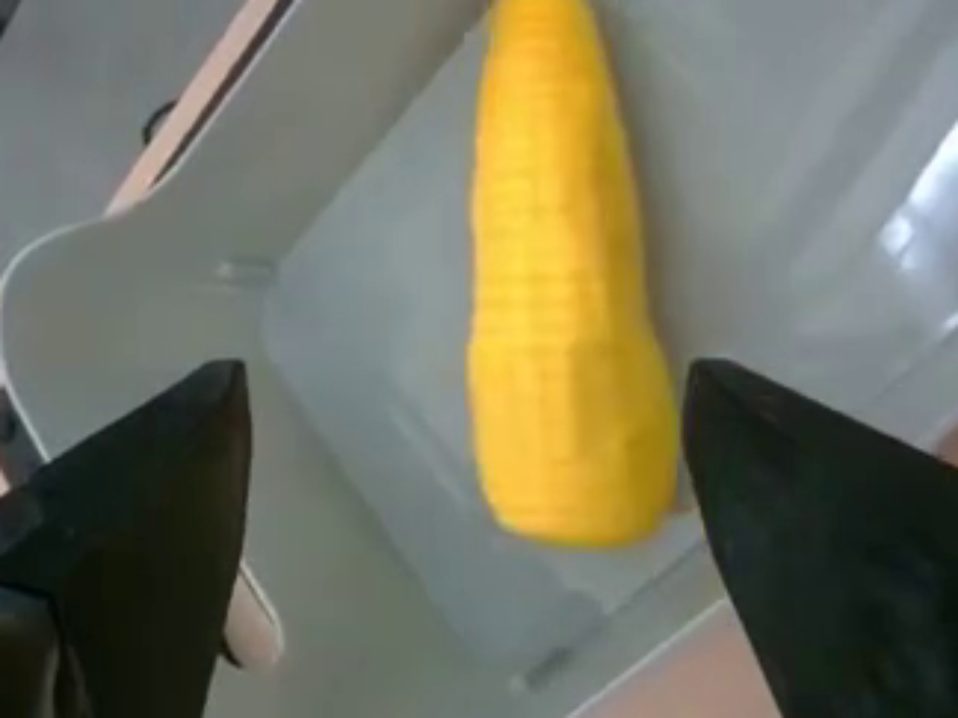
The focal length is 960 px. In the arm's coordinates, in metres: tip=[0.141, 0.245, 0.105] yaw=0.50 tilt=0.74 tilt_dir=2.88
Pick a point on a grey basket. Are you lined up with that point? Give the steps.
Grey basket: pixel (844, 90)
Spot straight below the gripper: (727, 391)
Error right in the image ≈ 0.028 m
Error up in the image ≈ 0.061 m
Image right, in the arm's axes = (cos(yaw), sin(yaw)) = (cos(0.50), sin(0.50)) = (0.878, 0.479)
Image up, in the arm's axes = (-sin(yaw), cos(yaw)) = (-0.479, 0.878)
Move = error right × image right + error up × image up = 0.028 × (0.878, 0.479) + 0.061 × (-0.479, 0.878) = (-0.005, 0.067) m
Goal = tip + move = (0.141, 0.245) + (-0.005, 0.067) = (0.136, 0.312) m
Length of the move = √((-0.005)² + 0.067²) = 0.067 m
Lined up (within 0.02 m)? 0.067 ≥ 0.02, so no
